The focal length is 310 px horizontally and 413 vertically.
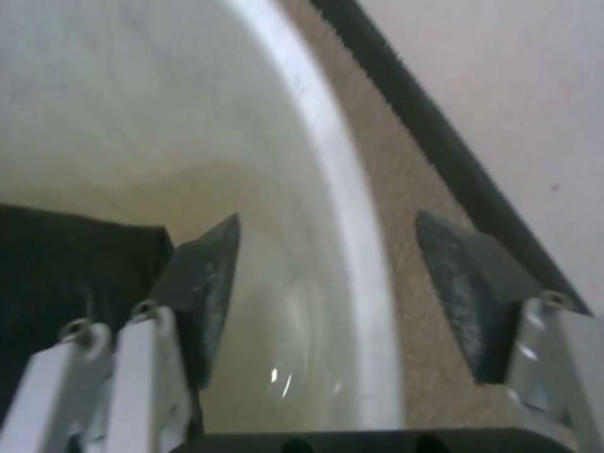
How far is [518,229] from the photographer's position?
0.326 meters

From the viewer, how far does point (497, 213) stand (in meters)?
0.334

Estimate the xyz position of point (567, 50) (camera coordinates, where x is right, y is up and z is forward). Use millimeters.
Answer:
(182, 90, 209)

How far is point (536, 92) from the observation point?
24.3 cm

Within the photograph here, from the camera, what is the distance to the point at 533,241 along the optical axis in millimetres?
318

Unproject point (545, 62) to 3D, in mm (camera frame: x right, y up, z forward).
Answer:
(181, 91, 226)

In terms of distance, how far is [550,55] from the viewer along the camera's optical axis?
221 millimetres

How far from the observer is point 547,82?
0.761 feet

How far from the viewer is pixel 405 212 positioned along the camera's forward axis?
355 millimetres

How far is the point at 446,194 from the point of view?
1.171 ft

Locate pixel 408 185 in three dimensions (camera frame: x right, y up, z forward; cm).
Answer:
(12.4, 3.5, 35.9)

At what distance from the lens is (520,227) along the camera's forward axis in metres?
0.324
